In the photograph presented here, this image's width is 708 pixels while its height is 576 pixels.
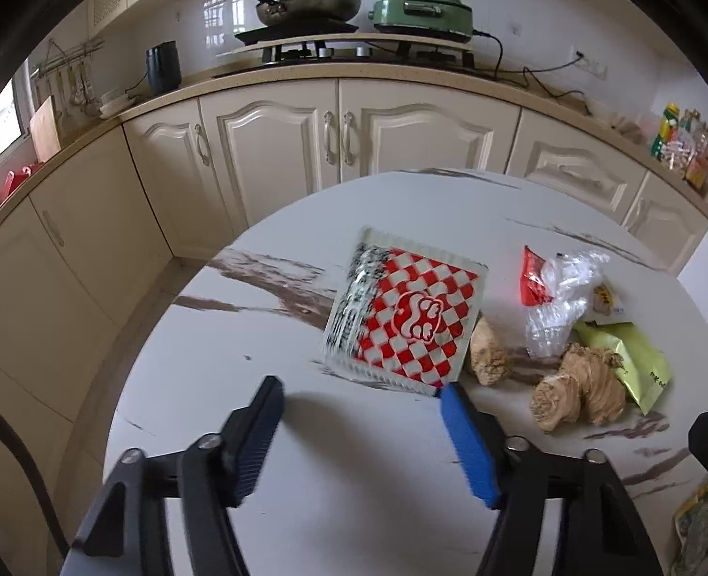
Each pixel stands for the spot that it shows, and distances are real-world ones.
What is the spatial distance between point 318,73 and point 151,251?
89.3cm

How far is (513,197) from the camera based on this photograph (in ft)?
0.973

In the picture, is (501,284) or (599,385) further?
(501,284)

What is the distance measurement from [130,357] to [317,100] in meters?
1.068

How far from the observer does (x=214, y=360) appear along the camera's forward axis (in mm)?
163

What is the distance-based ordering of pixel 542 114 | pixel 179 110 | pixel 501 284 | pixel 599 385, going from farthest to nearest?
pixel 179 110 > pixel 542 114 > pixel 501 284 > pixel 599 385

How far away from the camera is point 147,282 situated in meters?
0.980

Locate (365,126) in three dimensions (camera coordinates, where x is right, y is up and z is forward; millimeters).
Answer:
(27, 383, 635)

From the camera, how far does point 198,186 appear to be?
838 millimetres

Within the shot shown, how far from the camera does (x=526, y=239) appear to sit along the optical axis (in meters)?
0.245

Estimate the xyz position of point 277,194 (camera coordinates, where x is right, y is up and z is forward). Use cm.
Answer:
(-22.1, 27.4, 82.8)

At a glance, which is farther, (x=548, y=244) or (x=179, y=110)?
(x=179, y=110)

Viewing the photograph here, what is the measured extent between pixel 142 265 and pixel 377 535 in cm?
118.4

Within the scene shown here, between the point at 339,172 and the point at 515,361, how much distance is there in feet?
2.266

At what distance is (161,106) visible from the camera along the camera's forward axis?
2.041 ft

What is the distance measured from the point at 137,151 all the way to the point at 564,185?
1.287 m

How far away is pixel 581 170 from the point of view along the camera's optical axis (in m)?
0.553

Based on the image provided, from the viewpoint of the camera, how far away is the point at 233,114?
2.113 feet

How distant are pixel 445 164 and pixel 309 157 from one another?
34.2cm

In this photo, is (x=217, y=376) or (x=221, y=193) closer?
(x=217, y=376)

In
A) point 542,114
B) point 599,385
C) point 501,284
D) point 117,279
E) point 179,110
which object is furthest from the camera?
point 117,279

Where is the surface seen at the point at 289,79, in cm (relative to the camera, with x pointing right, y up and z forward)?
(-14.9, 49.0, 56.5)

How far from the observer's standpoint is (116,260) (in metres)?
0.791
